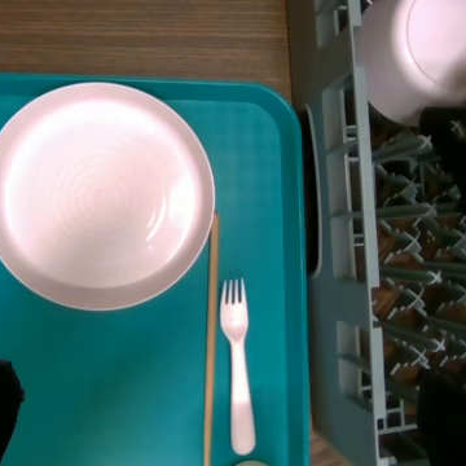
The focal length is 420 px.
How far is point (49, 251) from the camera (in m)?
0.351
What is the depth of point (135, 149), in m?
0.364
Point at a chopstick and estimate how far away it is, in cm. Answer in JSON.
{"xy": [214, 228], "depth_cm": 37.5}
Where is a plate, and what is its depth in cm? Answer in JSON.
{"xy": [99, 192], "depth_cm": 36.0}
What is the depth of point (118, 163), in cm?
36.2
